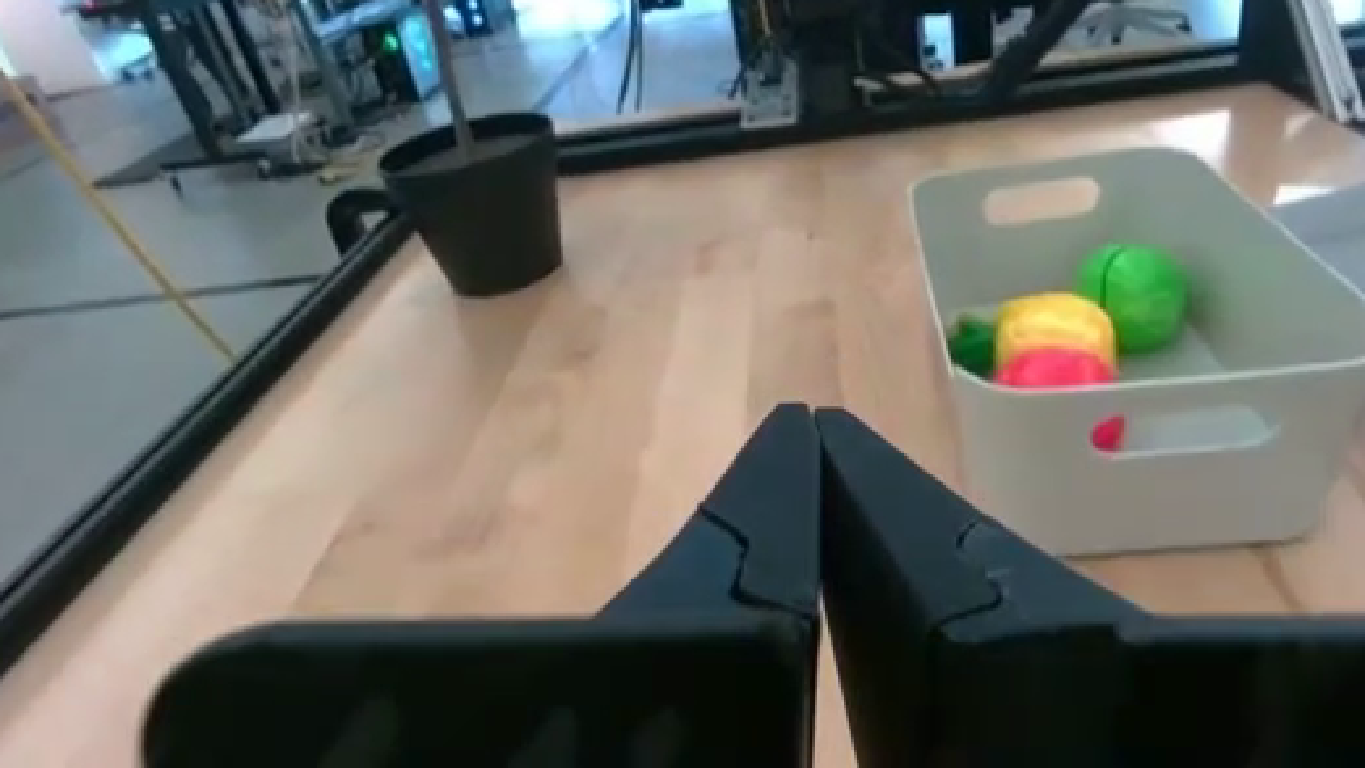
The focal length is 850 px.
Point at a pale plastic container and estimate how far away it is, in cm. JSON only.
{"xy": [1245, 402], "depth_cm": 26.0}
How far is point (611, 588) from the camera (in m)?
0.332
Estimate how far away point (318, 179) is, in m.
4.023
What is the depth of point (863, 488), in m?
0.082
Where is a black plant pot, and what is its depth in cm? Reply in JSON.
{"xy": [478, 203], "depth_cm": 53.5}
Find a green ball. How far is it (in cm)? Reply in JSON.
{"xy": [1135, 284], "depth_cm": 38.3}
